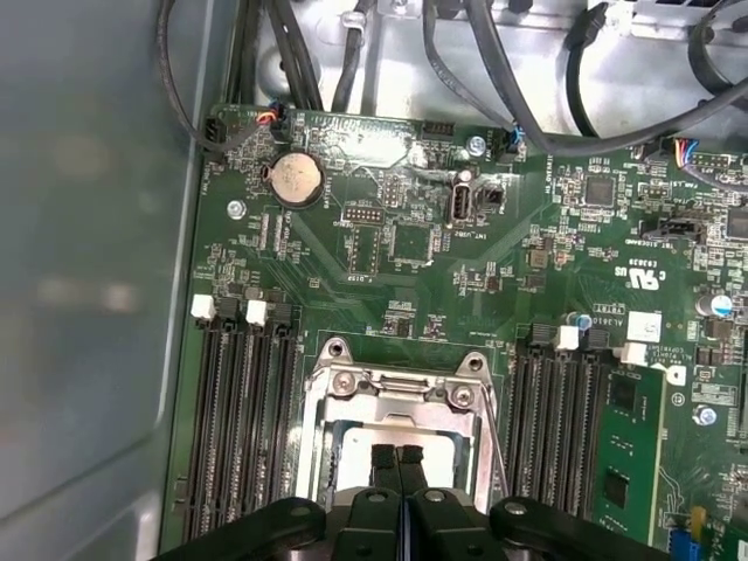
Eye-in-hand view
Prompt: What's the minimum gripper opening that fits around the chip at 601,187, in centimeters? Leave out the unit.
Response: 1.2

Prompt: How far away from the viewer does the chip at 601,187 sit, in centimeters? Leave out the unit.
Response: 18.6

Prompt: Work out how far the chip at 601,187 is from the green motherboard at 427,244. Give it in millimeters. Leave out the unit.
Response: 74

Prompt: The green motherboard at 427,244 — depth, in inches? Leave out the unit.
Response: 7.4

